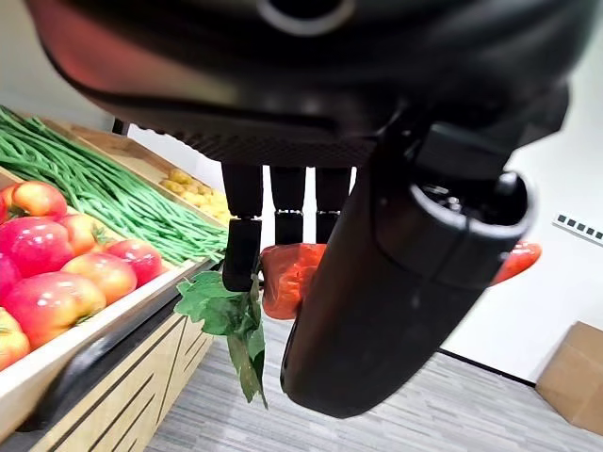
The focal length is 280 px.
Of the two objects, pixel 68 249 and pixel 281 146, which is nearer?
pixel 281 146

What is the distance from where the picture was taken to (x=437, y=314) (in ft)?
0.211

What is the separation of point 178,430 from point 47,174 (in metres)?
0.781

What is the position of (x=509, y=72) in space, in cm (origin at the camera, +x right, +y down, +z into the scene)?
(3.3, -2.8, 4.8)

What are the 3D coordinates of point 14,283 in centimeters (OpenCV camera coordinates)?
(-26.9, 3.9, 25.1)

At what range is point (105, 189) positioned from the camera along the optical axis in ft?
1.868

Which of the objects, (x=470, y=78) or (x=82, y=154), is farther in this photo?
(x=82, y=154)

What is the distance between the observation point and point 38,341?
22.9 centimetres

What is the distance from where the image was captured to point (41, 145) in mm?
548

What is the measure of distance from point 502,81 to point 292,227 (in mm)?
122

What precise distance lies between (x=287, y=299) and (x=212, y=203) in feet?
2.849

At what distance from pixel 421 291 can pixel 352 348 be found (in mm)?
24

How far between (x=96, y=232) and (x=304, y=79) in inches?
17.36

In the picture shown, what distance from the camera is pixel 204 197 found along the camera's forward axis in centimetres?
91.4

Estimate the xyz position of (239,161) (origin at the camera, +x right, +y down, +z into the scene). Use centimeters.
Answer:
(-2.4, -2.5, 9.1)

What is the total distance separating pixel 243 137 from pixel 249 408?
1173mm

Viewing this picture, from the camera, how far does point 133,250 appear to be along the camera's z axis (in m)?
0.395

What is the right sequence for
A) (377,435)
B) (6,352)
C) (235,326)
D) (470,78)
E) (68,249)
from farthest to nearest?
(377,435) → (68,249) → (6,352) → (235,326) → (470,78)

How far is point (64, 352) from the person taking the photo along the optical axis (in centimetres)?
22.9

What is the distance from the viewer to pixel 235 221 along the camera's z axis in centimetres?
13.7

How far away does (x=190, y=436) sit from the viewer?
856mm

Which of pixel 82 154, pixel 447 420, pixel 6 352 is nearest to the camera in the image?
pixel 6 352
